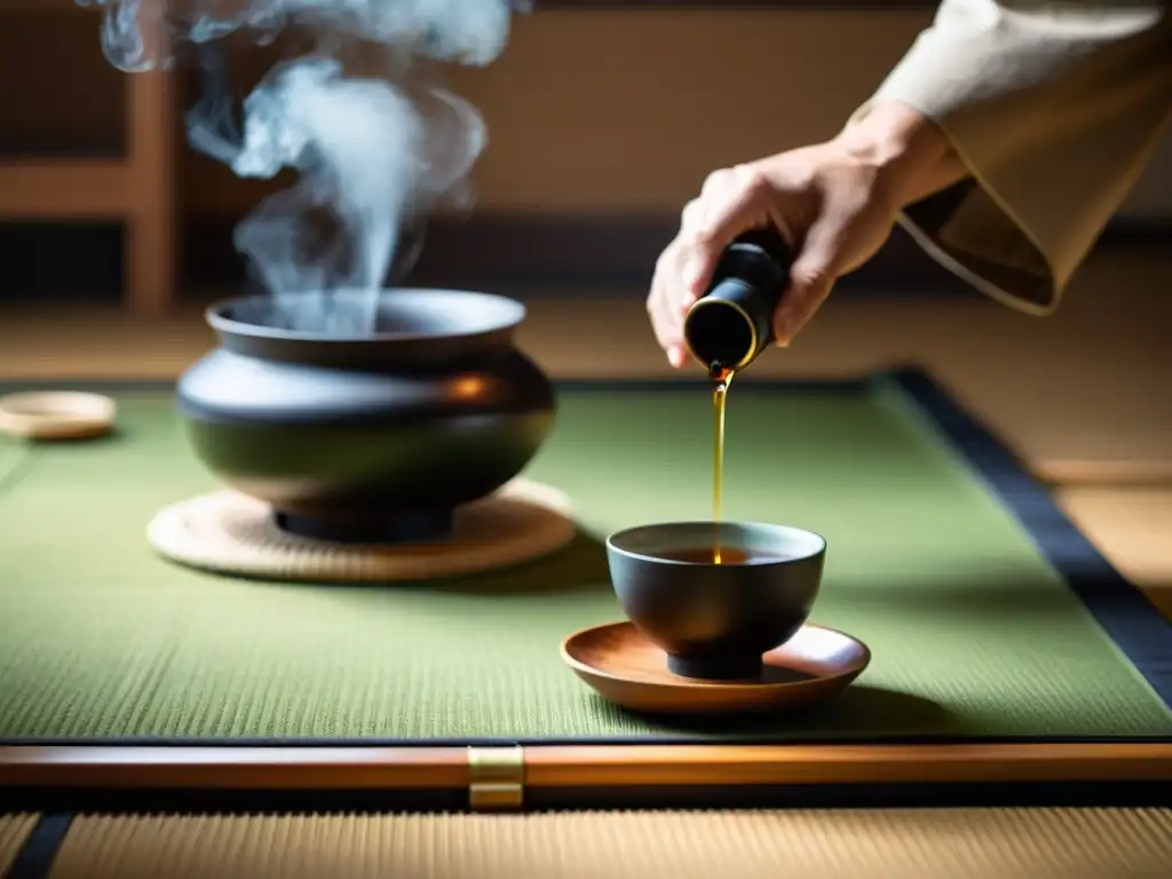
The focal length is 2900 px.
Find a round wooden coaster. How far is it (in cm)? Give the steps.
Position in the image: (308, 559)
Edge pixels: (150, 541), (572, 535)
Apparent size = √((572 - 150)² + (541 - 535)²) = 422 px
Real size ≈ 24.0 cm
Depth = focal length · real size / apparent size = 2900 · 24.0 / 422 = 164.9 cm
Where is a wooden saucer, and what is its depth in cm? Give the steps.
Position in the image: (676, 694)
Edge pixels: (567, 664), (860, 673)
Apparent size = √((860 - 567)² + (673 - 664)²) = 293 px
Real size ≈ 13.9 cm
Depth = focal length · real size / apparent size = 2900 · 13.9 / 293 = 137.6 cm
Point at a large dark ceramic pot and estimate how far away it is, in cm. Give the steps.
Position in the image: (369, 411)
Edge pixels: (182, 419), (551, 404)
Apparent size = √((551 - 182)² + (419 - 404)²) = 369 px
Real size ≈ 20.7 cm
Depth = focal length · real size / apparent size = 2900 · 20.7 / 369 = 162.7 cm
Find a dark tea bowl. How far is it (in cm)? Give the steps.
Position in the image: (714, 592)
Edge pixels: (616, 587), (817, 594)
Apparent size = √((817 - 616)² + (594 - 587)²) = 201 px
Real size ≈ 9.5 cm
Depth = focal length · real size / apparent size = 2900 · 9.5 / 201 = 137.1 cm
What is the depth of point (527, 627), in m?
1.509
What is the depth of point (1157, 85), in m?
1.653
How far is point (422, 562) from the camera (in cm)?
160.9
